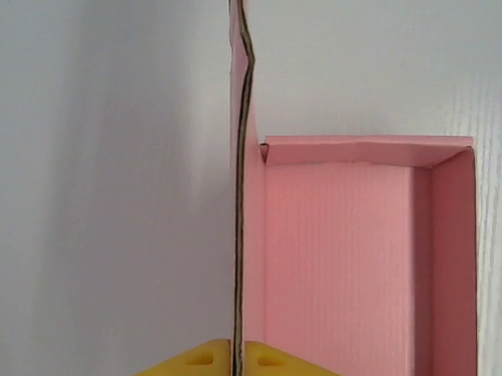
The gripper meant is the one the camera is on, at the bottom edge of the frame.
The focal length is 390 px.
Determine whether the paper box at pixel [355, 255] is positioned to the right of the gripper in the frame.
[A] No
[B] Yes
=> [B]
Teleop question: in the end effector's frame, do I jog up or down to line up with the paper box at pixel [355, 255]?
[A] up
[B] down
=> [B]
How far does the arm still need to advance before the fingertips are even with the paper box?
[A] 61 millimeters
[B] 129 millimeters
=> [B]
